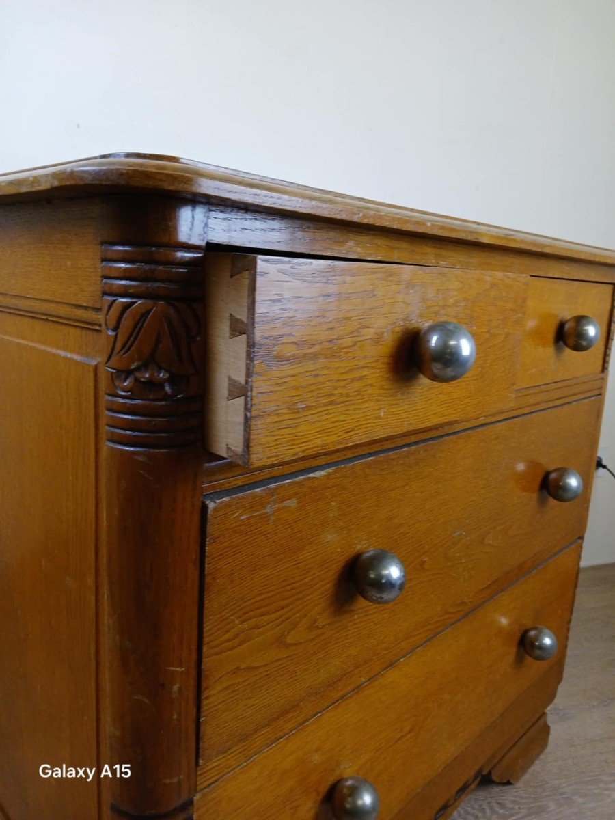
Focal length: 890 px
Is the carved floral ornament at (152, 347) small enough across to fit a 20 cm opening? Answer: yes
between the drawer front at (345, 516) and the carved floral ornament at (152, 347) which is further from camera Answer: The drawer front lies farther out.
